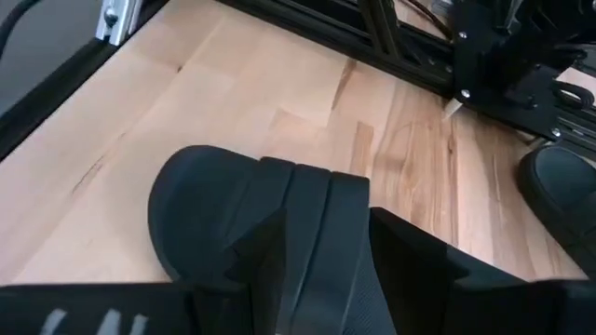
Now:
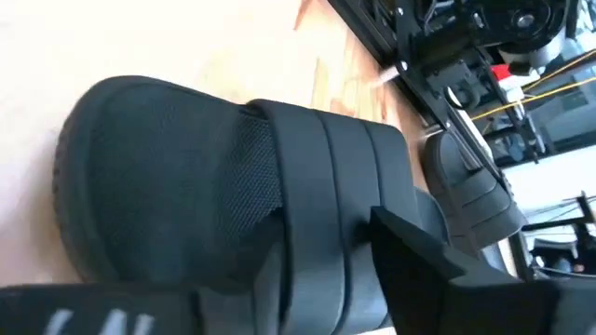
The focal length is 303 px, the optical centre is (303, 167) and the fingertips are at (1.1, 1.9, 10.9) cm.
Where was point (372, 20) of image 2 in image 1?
[416, 65]
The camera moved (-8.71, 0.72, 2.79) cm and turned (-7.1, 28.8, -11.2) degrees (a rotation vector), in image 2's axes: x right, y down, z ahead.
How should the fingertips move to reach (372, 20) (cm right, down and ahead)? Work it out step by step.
In image 1: (416, 65)
Lens distortion: small
Without the rotation = (416, 65) rotated by (7.1, -28.8, 11.2) degrees = (282, 39)
Disparity in x = 282 - 372 = -90 px
Pixels from centre = 282 - 303 = -21 px
Depth = (focal length * move right - pixels from centre * move ahead) / disparity = (303 * (-8.71) - (-21) * 2.79) / (-90) = (-2639.13 - (-58.59)) / (-90) = -2580.54 / (-90) = 28.7 cm
Right of the camera ≈ 6.5 cm
Down from the camera ≈ -14.1 cm
Offset = (right, down, depth) - fingertips = (6.5, -14.1, 28.7) - (1.1, 1.9, 10.9) = (5.4, -16.0, 17.8) cm
Is that point where the fingertips would close? no
